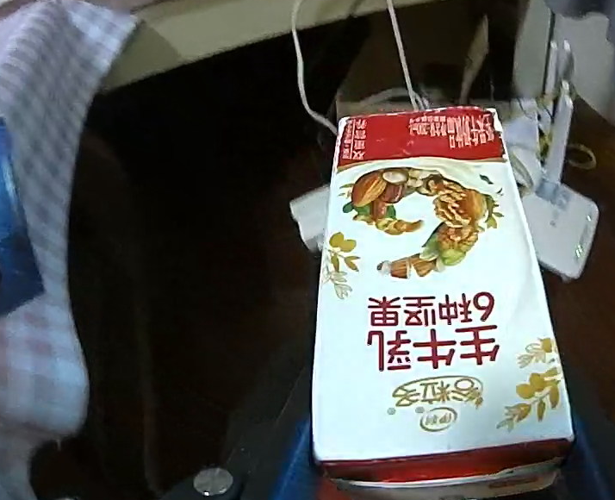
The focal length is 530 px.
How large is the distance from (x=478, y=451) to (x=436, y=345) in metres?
0.025

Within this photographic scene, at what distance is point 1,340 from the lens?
10.16 inches

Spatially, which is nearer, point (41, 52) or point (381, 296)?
point (381, 296)

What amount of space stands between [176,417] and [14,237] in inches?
20.76

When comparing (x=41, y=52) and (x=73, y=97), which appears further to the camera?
(x=73, y=97)

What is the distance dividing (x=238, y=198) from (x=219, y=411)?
0.374 m

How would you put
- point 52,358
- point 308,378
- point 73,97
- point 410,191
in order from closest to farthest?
1. point 308,378
2. point 410,191
3. point 52,358
4. point 73,97

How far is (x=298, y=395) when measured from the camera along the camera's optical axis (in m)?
0.106

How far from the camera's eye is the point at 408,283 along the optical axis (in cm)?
11.7

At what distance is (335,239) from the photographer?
0.130 meters

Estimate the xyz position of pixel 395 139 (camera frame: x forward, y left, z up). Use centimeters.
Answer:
(15.1, -2.5, 3.2)

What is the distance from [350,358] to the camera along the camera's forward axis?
108 mm

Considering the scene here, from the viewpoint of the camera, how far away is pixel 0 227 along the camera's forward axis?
148 millimetres

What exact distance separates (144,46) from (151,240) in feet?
1.037

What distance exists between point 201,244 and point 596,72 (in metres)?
0.689

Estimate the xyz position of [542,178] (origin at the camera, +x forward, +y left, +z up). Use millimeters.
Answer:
(703, -334, 104)

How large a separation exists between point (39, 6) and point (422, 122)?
0.559m

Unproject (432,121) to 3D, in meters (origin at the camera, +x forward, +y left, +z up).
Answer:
(0.153, -0.037, 0.039)

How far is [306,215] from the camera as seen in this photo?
0.756m

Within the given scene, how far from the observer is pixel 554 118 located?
680 mm

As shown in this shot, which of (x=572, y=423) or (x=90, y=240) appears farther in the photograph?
(x=90, y=240)

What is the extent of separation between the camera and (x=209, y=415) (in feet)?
2.053

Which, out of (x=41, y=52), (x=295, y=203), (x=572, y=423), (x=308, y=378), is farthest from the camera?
(x=295, y=203)
